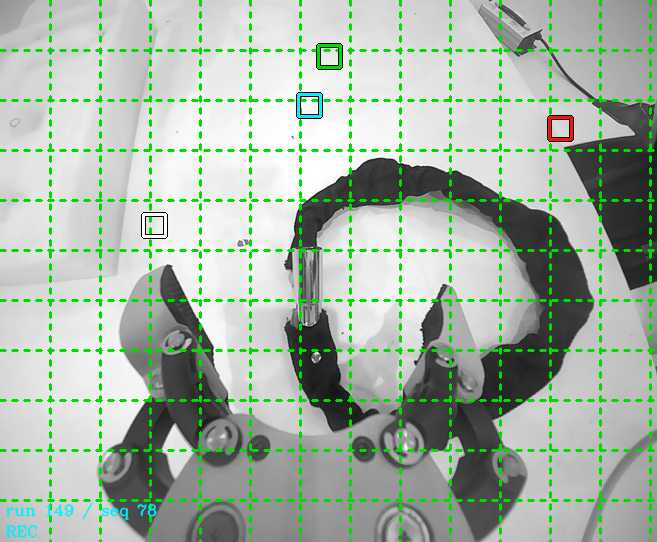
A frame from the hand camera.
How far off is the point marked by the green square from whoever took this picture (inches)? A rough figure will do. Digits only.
9
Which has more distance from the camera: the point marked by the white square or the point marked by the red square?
point marked by the red square
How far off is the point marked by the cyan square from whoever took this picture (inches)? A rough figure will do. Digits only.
9
